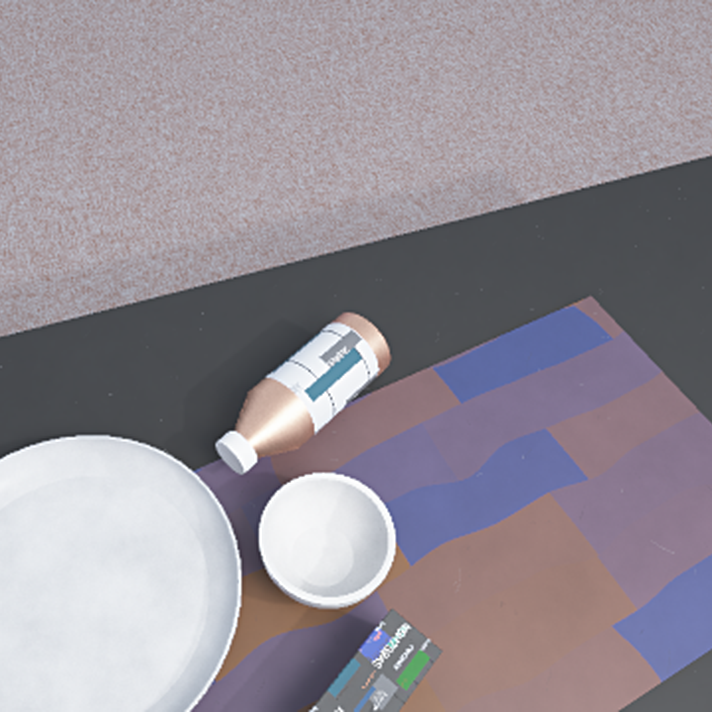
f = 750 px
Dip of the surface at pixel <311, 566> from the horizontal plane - 0°
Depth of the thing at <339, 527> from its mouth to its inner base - 38 mm
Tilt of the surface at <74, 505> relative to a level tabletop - 0°
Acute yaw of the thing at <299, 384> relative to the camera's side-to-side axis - 49°
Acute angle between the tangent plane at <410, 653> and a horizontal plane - 0°
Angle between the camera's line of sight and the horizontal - 54°
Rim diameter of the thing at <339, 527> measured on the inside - 82 mm
